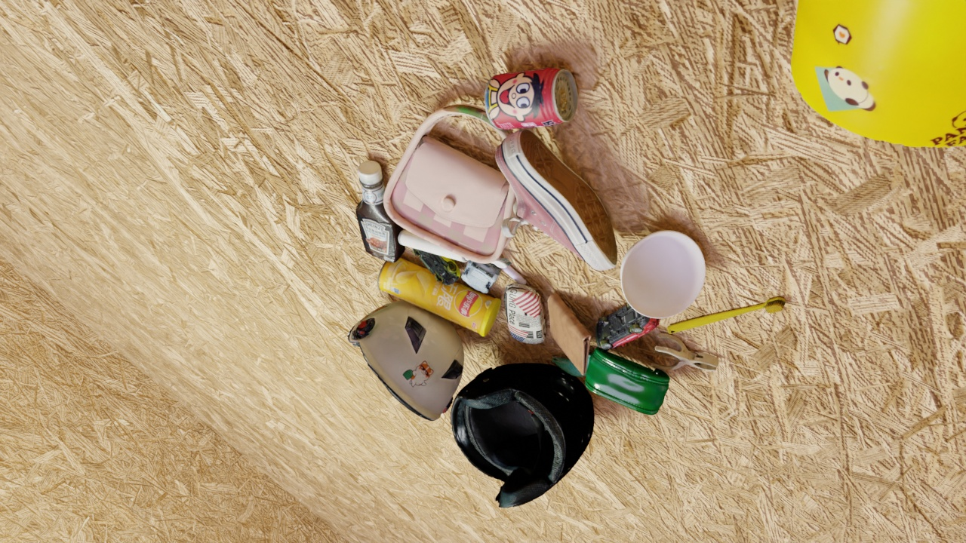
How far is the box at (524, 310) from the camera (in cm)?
117.4
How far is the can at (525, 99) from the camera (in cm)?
81.8
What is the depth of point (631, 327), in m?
1.044
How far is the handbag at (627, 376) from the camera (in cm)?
112.0
